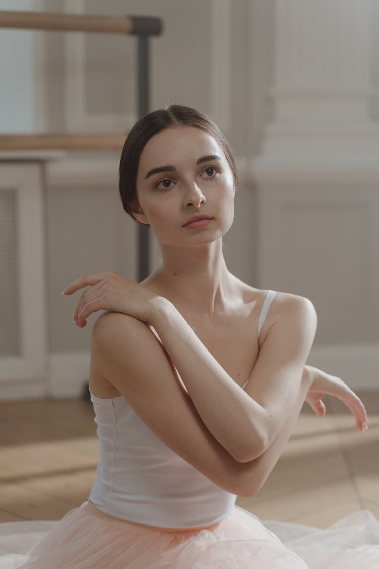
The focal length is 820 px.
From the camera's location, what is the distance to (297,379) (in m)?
1.44

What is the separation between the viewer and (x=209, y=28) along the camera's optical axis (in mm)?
3623

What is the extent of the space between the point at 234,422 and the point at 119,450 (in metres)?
0.27

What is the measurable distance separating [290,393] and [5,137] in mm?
2061

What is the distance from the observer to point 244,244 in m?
3.76

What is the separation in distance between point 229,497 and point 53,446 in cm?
150

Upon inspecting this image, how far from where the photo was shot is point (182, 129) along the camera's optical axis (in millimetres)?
1404

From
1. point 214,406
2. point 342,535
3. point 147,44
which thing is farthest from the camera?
point 147,44

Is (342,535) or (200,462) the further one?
(342,535)

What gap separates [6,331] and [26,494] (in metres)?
1.20

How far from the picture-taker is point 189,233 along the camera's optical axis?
4.47 ft

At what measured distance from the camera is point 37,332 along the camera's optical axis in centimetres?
354

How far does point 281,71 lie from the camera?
368 cm

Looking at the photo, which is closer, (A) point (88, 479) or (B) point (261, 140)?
(A) point (88, 479)

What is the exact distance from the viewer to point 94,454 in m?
2.81

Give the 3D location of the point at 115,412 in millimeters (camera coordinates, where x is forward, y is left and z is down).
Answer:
(1438, 128, 224)

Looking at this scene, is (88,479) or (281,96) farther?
(281,96)

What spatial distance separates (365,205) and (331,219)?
17 centimetres

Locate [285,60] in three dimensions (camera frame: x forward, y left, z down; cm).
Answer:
(368, -43, -100)

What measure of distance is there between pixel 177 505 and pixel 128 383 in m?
0.27

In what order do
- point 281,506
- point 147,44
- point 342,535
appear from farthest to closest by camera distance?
point 147,44 > point 281,506 > point 342,535

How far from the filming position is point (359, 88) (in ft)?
12.1

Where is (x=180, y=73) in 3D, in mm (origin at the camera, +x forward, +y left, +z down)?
(3635, 39, -930)
